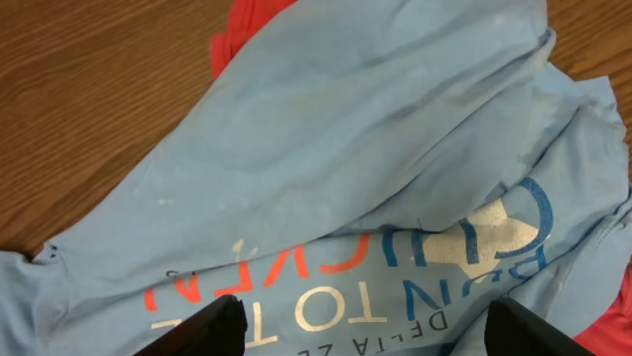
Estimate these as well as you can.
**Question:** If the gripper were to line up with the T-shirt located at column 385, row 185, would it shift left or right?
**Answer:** Easy: right.

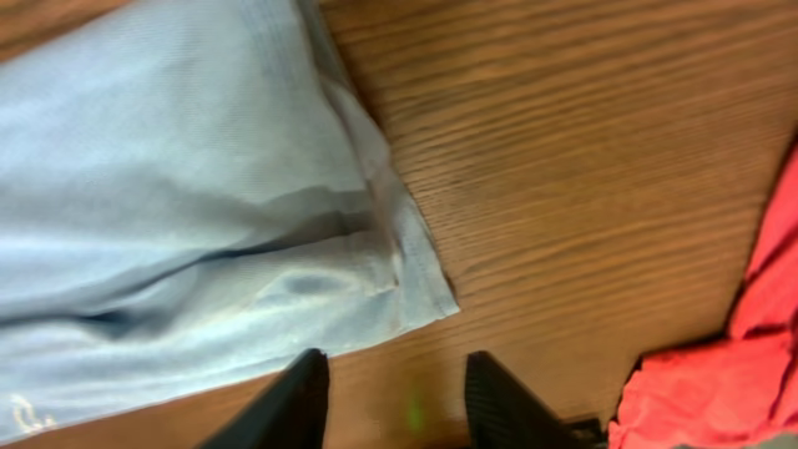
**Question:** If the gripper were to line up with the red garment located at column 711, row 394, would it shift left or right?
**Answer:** Easy: right.

